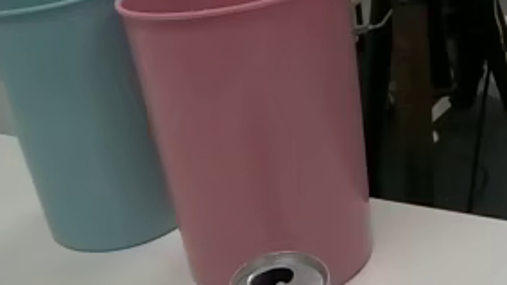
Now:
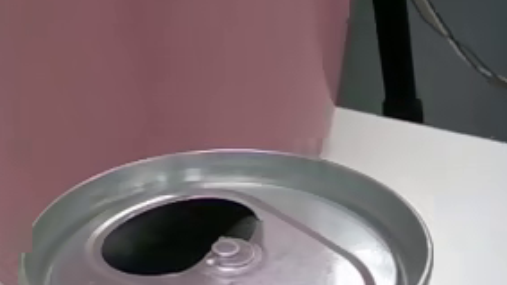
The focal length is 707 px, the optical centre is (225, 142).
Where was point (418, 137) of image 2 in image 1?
[444, 218]
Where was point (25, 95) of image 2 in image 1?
[206, 195]
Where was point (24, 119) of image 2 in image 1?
[206, 204]
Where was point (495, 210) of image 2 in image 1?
[474, 256]
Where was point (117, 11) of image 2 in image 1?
[236, 161]
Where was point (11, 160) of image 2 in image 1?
[203, 223]
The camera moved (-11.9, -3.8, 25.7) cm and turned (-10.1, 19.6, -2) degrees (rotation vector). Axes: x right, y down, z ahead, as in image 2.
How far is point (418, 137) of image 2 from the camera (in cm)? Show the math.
Match in image 1: (444, 218)
Lens distortion: small
With the camera's turn undone = (444, 218) rotated by (10.1, -19.6, 2) degrees = (194, 94)
Shift in x = 194 - 418 = -224 px
Pixels from centre = 194 - 225 = -31 px
Depth = (focal length · move right - pixels from centre · move ahead) / shift = (707 · (-11.9) - (-31) · 25.7) / (-224) = (-8413.3 - (-796.7)) / (-224) = -7616.6 / (-224) = 34.0 cm
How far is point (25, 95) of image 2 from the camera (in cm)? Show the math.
Match in image 1: (206, 195)
Lens distortion: small
With the camera's turn undone = (206, 195) rotated by (10.1, -19.6, 2) degrees = (-49, 63)
Shift in x = -49 - 25 = -74 px
Pixels from centre = -49 - 225 = -274 px
Depth = (focal length · move right - pixels from centre · move ahead) / shift = (707 · (-11.9) - (-274) · 25.7) / (-74) = (-8413.3 - (-7041.8)) / (-74) = -1371.5 / (-74) = 18.5 cm
